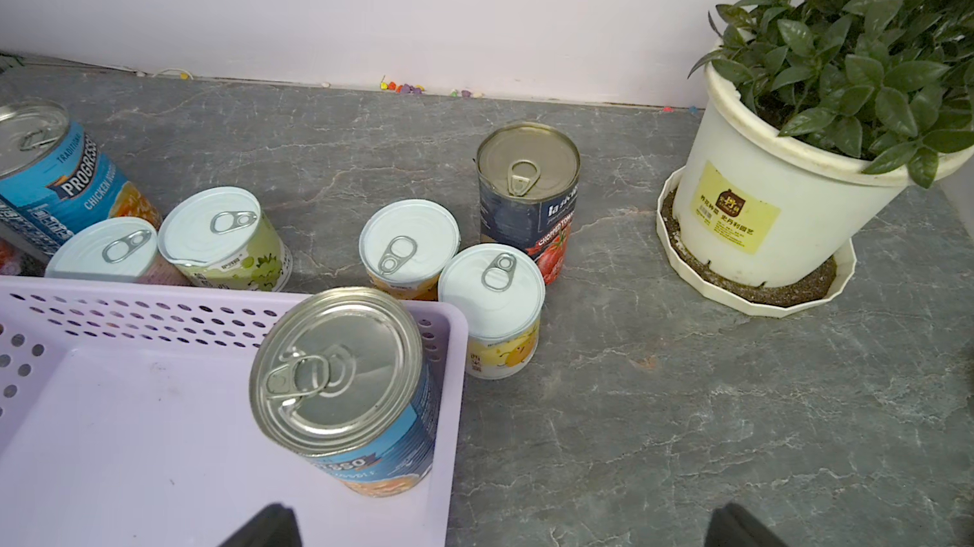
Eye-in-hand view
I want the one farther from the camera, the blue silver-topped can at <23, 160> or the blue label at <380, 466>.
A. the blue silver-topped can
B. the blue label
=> A.
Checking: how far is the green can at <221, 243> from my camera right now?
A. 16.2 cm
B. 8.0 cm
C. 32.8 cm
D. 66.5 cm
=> C.
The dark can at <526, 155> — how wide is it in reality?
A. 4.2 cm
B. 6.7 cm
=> B.
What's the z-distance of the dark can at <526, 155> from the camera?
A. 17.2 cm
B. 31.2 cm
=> B.
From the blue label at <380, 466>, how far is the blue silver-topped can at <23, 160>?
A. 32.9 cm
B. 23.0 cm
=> A.
